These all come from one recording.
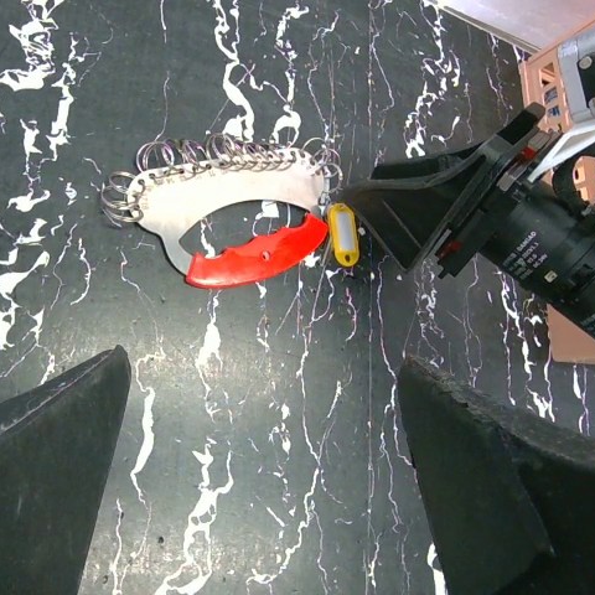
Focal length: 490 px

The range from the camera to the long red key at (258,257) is 332 millimeters.
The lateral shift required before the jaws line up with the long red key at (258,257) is 5 millimeters left.
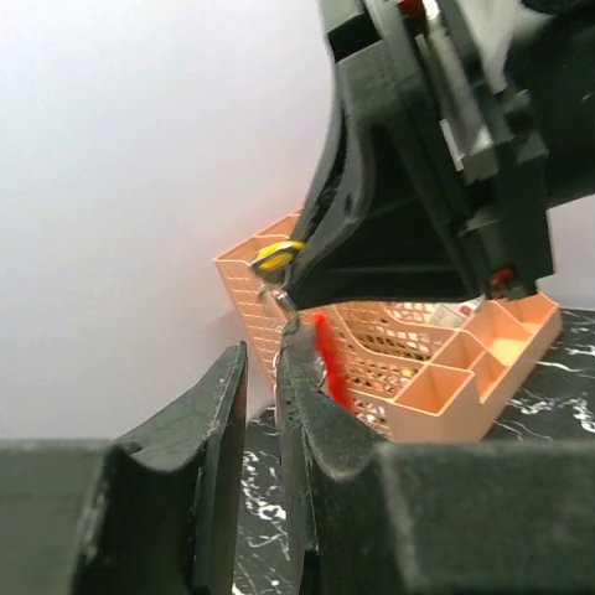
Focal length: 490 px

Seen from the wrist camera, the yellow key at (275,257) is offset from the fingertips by 5 millimeters right.
